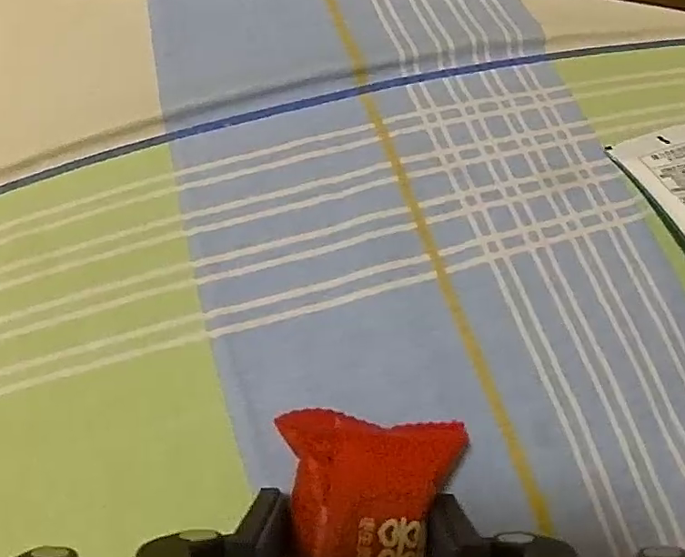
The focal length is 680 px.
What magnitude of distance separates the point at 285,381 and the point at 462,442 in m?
0.05

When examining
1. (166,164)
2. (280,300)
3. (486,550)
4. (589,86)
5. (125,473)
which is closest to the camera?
(486,550)

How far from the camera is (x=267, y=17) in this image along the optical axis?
0.804ft

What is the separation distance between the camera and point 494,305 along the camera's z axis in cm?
19.5

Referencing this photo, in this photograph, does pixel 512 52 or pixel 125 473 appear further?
pixel 512 52

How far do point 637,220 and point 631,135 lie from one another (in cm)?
3.8

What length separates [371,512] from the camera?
13.8cm

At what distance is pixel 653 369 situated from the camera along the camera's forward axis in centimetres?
18.6

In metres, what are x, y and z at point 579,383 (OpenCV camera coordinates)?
(0.068, 0.029, 0.183)

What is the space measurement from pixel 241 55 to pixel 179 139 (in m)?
0.04

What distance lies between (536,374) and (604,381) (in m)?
0.02

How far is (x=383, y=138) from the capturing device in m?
0.22

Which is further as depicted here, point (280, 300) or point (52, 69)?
point (52, 69)

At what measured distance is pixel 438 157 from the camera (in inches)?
8.61

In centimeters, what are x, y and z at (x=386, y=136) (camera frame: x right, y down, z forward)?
(1.4, -4.7, 22.2)

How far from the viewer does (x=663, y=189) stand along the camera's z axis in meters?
0.21

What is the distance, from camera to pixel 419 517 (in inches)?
5.42

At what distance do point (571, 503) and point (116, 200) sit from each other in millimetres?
164

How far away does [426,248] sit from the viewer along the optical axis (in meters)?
0.20

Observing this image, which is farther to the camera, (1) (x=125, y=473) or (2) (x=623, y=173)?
(2) (x=623, y=173)

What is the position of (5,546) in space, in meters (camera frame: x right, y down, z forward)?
(-0.093, 0.071, 0.158)

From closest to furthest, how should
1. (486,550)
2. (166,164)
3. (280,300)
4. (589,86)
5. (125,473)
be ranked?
1. (486,550)
2. (125,473)
3. (280,300)
4. (166,164)
5. (589,86)

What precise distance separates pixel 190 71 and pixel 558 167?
0.13m
